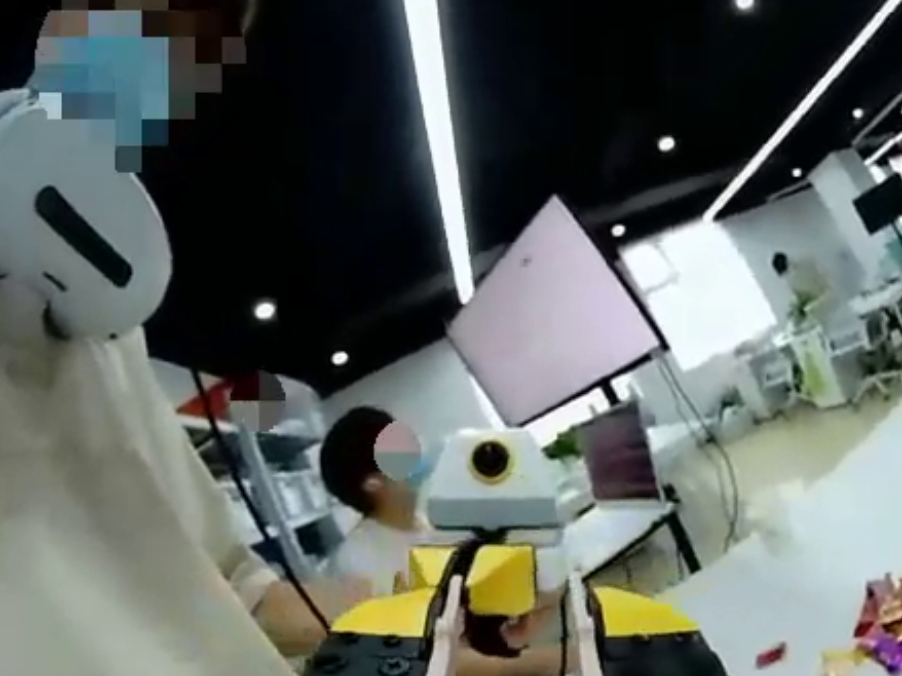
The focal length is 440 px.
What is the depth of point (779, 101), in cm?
294.9
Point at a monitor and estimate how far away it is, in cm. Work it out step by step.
Location: (551, 323)
Edges: (502, 260), (590, 388)
Size in pixels = sqrt((590 - 502)^2 + (388 - 260)^2) = 155 px
Actual size: about 34.6 cm
Distance from the camera = focal length * actual size / size in pixels = 440 * 34.6 / 155 = 98.2 cm
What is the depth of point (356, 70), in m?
1.624
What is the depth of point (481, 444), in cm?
26.1
